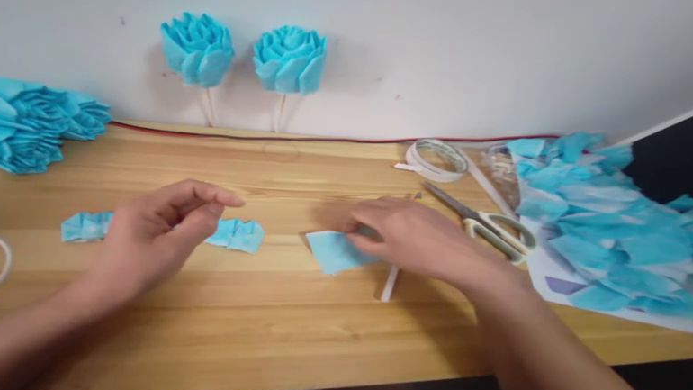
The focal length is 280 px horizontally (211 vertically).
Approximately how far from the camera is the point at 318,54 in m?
0.278

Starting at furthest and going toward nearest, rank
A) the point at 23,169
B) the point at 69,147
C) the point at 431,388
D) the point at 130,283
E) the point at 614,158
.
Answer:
the point at 431,388
the point at 614,158
the point at 69,147
the point at 23,169
the point at 130,283

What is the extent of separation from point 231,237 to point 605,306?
17.78 inches

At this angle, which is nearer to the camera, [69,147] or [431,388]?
[69,147]

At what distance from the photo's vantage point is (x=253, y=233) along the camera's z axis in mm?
279

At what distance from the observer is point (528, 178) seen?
485 millimetres

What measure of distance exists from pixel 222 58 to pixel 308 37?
0.081m

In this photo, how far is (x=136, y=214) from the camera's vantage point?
0.462 ft

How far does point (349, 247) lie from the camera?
31.3 centimetres

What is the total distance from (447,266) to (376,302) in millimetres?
98

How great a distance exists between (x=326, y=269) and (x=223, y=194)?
0.552 feet

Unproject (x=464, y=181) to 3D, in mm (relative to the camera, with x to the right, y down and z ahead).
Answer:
(170, -23, 500)

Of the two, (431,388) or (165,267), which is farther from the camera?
(431,388)

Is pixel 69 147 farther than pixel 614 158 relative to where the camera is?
No

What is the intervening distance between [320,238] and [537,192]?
0.303m

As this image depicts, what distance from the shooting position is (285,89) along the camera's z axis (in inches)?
11.47

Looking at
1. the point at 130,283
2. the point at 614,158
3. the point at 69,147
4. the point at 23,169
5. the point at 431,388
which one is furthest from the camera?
the point at 431,388

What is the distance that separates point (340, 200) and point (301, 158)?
0.308 feet

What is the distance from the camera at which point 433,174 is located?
45.1cm

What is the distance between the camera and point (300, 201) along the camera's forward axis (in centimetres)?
34.2

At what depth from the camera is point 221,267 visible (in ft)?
0.837

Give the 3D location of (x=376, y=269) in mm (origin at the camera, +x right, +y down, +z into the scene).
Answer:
(31, 108, 318)

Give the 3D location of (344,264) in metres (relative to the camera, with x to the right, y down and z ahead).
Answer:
(-0.002, 0.099, 0.307)
